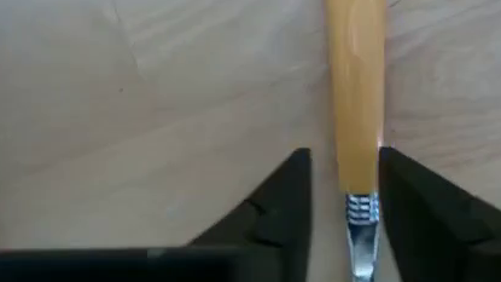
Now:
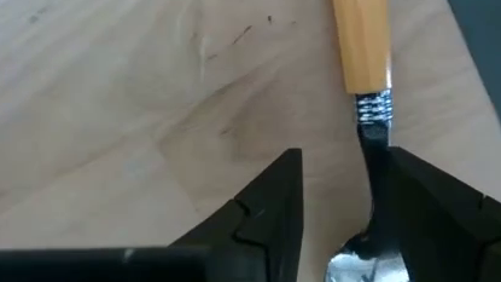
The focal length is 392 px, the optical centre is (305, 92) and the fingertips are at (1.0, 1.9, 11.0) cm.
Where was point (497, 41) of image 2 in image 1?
out of view
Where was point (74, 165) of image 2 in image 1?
[235, 94]
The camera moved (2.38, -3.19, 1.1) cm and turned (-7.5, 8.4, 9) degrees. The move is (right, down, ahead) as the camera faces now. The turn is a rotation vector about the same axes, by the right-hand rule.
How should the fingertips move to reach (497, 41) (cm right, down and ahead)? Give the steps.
Same point in image 1: out of view, so can't triangulate
Depth by eye: about 12.3 cm
Right of the camera = (x - centre x) * depth / focal length = (497 - 305) * 12.3 / 392 = 6.0 cm
Down from the camera = (y - centre y) * depth / focal length = (41 - 92) * 12.3 / 392 = -1.6 cm
Offset = (right, down, depth) - fingertips = (6.0, -1.6, 12.3) - (1.0, 1.9, 11.0) = (5.0, -3.5, 1.3) cm
Between the fingers? no
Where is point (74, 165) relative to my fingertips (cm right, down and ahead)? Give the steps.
Same point in image 1: (235, 94)
Lens distortion: small
Corrected for the turn = (235, 94) rotated by (7.5, -8.4, -9) degrees = (170, 58)
Parallax in y = 58 - 165 = -107 px
Pixels from centre = 58 - 92 = -34 px
Depth = (focal length * move down - pixels from centre * move ahead) / parallax = (392 * (-3.19) - (-34) * 1.1) / (-107) = (-1250.48 - (-37.4)) / (-107) = -1213.08 / (-107) = 11.3 cm
Right of the camera = (x - centre x) * depth / focal length = (74 - 305) * 11.3 / 392 = -6.7 cm
Down from the camera = (y - centre y) * depth / focal length = (165 - 92) * 11.3 / 392 = 2.1 cm
Offset = (right, down, depth) - fingertips = (-6.7, 2.1, 11.3) - (1.0, 1.9, 11.0) = (-7.7, 0.2, 0.3) cm
Between the fingers? no
